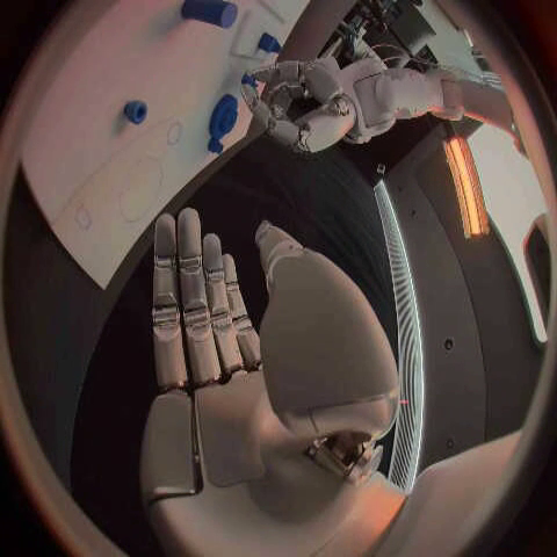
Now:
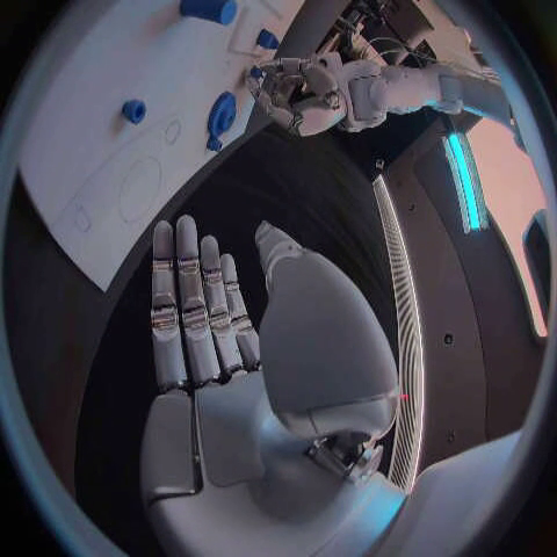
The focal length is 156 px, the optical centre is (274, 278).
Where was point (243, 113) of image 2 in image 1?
[243, 117]
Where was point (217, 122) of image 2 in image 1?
[218, 124]
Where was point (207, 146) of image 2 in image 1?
[208, 148]
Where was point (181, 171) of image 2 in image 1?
[182, 172]
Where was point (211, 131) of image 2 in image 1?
[213, 133]
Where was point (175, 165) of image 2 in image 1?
[176, 166]
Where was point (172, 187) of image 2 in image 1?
[173, 188]
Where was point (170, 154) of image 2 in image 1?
[171, 155]
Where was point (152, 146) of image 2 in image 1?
[153, 147]
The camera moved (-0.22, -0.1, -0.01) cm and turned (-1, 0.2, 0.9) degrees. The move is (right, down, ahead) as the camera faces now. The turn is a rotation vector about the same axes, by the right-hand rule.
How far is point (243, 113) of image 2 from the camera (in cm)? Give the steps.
In image 1: (243, 117)
Lens distortion: too large to triangulate
Depth ≈ 24.8 cm
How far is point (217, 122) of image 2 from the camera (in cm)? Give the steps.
In image 1: (218, 124)
Lens distortion: too large to triangulate
Depth ≈ 17.7 cm
